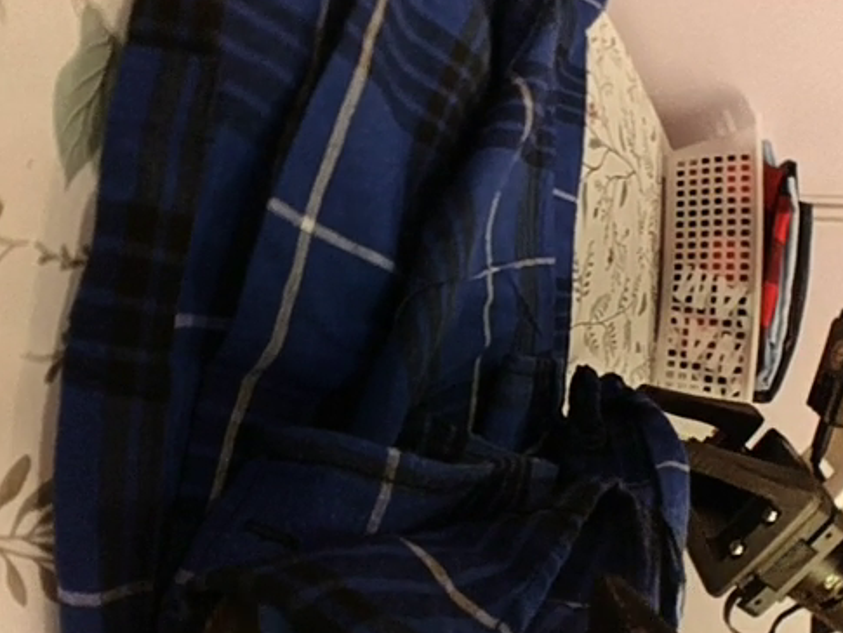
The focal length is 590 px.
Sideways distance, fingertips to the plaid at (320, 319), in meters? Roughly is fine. About 0.03m to the left.
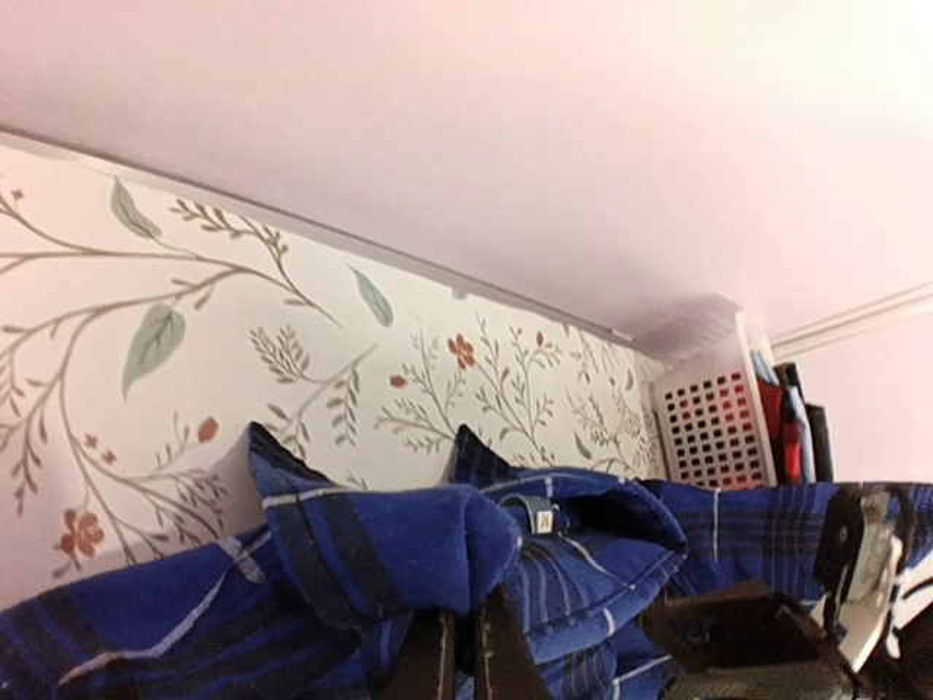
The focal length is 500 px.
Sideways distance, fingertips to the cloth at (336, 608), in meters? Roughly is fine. About 0.03m to the left.
